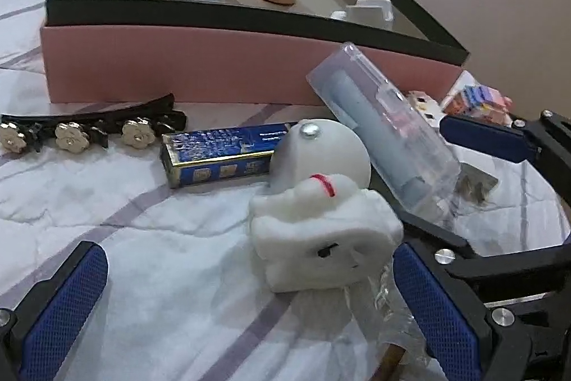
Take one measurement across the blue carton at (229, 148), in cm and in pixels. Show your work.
Physical size ≈ 2.3 cm
Edges: (227, 128), (232, 178)
Apparent size = √((232 − 227)² + (178 − 128)²) = 50 px
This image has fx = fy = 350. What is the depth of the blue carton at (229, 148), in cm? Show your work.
Depth = focal length × physical size ÷ apparent size = 350 × 2.3 ÷ 50 = 16.1 cm
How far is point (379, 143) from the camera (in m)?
0.147
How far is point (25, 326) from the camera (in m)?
0.060
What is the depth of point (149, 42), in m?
0.156
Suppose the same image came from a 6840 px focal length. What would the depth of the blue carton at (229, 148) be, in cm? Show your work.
Depth = focal length × physical size ÷ apparent size = 6840 × 2.3 ÷ 50 = 314.6 cm
